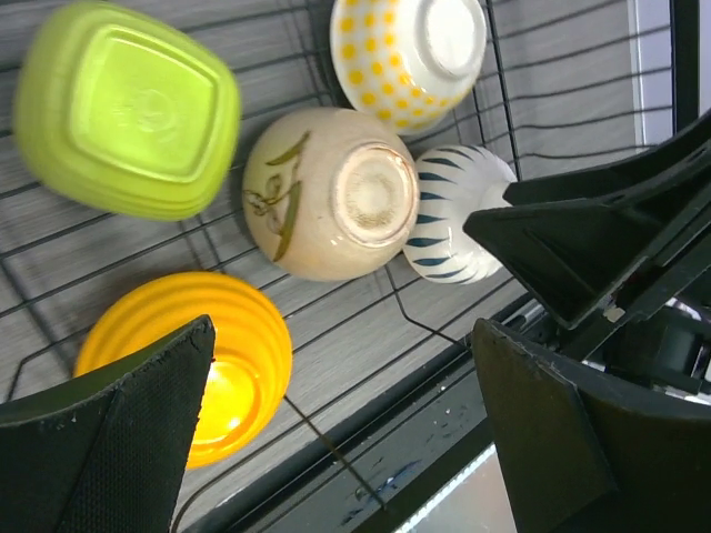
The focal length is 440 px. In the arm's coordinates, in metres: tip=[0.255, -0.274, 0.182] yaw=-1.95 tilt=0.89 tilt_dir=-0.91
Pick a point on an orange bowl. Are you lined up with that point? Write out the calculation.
Orange bowl: at (228, 361)
Going straight down, the gripper lands at: (215, 265)
Error right in the picture ≈ -0.014 m (measured parallel to the ground, though from here the point appears right of the landing spot)
Error up in the picture ≈ -0.042 m
Picture right, in the arm's axes = (cos(yaw), sin(yaw)) = (cos(-1.95), sin(-1.95)) = (-0.370, -0.929)
Picture up, in the arm's axes = (-sin(yaw), cos(yaw)) = (0.929, -0.370)
Move = error right × picture right + error up × picture up = -0.014 × (-0.370, -0.929) + (-0.042) × (0.929, -0.370) = (-0.034, 0.029) m
Goal = tip + move = (0.255, -0.274) + (-0.034, 0.029) = (0.221, -0.245) m
Length of the move = √((-0.034)² + 0.029²) = 0.045 m
Lined up (within 0.02 m)? 0.045 ≥ 0.02, so no
